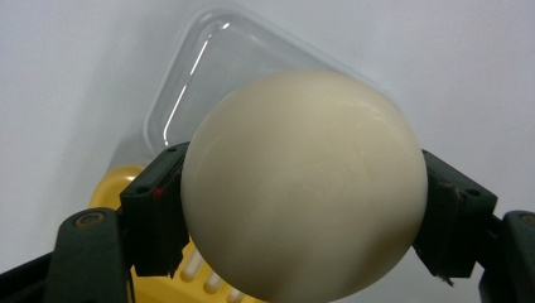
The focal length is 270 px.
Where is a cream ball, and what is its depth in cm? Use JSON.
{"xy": [305, 176], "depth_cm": 6.9}
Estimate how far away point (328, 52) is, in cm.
15.8
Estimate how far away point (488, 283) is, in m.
0.068
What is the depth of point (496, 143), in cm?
16.3
